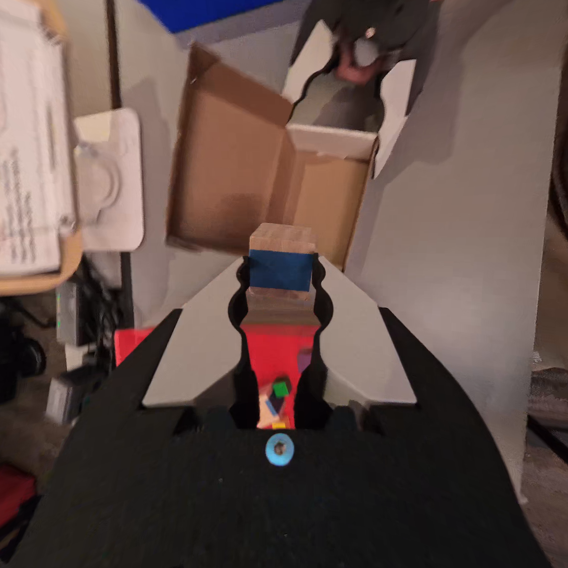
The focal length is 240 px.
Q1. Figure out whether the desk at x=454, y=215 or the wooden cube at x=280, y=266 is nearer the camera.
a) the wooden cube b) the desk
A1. a

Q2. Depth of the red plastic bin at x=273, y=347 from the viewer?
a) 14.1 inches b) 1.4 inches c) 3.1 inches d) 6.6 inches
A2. a

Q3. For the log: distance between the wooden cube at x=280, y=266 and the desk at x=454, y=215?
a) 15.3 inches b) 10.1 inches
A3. b

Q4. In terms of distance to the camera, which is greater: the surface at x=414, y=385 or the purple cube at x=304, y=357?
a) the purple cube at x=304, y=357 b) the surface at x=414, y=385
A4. a

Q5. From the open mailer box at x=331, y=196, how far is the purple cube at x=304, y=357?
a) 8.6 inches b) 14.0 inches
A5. a

